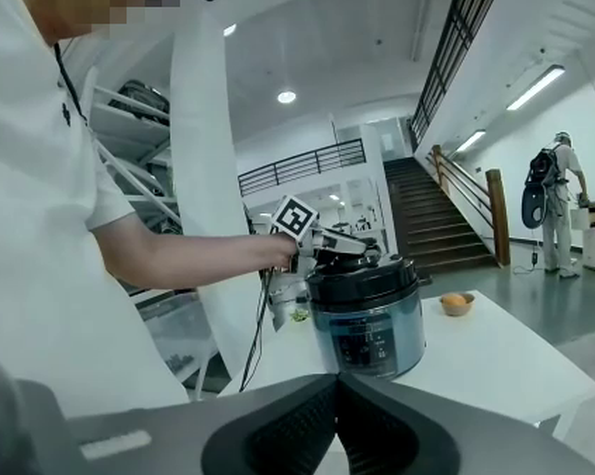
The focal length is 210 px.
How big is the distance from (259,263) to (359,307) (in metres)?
0.213

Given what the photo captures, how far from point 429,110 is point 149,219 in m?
5.382

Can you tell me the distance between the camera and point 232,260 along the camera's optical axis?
412 millimetres

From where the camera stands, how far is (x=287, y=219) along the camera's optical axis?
398 mm

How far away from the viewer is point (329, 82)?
5.227 m

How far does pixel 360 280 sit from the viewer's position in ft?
1.138

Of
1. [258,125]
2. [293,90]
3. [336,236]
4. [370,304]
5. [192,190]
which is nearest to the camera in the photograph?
[370,304]

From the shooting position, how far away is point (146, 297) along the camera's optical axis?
2.648 feet

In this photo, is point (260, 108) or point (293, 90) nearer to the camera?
point (293, 90)

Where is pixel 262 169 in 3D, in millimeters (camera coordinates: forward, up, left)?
(7098, 2237, 1178)

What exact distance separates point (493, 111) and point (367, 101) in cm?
413.9

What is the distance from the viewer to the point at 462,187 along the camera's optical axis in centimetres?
340.3

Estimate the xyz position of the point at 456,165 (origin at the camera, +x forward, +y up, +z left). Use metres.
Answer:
(3.154, 1.430, -2.772)

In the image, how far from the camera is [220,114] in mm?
1137

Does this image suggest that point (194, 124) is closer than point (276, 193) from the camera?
Yes

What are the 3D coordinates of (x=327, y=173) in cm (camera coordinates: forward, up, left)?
(665.7, 202.7, -88.1)

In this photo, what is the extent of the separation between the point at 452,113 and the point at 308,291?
4329mm

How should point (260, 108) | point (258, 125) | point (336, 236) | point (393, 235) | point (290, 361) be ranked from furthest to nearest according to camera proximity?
point (258, 125) → point (260, 108) → point (393, 235) → point (290, 361) → point (336, 236)

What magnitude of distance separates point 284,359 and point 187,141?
1063mm

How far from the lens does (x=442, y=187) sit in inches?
151.31

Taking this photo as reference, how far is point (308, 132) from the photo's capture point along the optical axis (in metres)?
6.701

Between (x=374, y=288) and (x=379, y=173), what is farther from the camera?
(x=379, y=173)

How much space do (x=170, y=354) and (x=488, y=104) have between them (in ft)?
16.289
